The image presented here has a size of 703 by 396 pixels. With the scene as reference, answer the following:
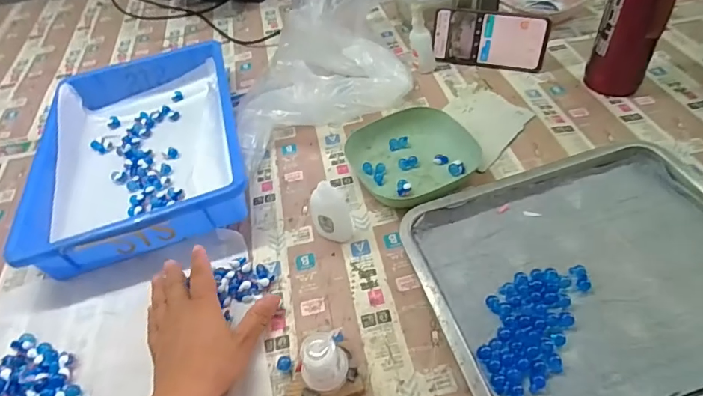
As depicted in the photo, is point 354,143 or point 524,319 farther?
point 354,143

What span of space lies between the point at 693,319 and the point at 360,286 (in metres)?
0.296

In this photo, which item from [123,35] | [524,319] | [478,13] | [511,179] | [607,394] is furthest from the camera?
[123,35]

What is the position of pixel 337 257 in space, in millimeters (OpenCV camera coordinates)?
(-14, 62, 483)

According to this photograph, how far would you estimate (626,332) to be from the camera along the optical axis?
0.387m

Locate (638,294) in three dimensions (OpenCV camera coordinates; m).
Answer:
(0.261, 0.088, 0.405)

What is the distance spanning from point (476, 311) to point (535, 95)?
353 millimetres

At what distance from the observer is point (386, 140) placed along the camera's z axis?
58.1 cm

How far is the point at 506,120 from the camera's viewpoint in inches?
23.07

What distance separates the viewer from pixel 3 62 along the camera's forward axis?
912 millimetres

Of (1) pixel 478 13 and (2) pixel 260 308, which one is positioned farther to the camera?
(1) pixel 478 13

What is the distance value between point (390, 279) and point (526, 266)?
0.134 meters

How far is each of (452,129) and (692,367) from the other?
13.21 inches

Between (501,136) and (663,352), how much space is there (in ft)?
0.967

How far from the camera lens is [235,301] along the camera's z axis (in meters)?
0.459

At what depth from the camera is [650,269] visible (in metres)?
0.417

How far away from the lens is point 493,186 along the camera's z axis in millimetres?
491

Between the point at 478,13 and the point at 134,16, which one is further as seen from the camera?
the point at 134,16

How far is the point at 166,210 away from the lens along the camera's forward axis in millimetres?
470

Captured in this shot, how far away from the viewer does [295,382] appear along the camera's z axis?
0.390m

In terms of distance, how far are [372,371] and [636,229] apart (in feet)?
0.966

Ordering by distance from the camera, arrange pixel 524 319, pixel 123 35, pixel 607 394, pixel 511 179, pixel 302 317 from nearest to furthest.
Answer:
pixel 607 394 → pixel 524 319 → pixel 302 317 → pixel 511 179 → pixel 123 35

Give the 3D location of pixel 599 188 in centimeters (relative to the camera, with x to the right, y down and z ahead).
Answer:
(26.8, -1.1, 48.2)
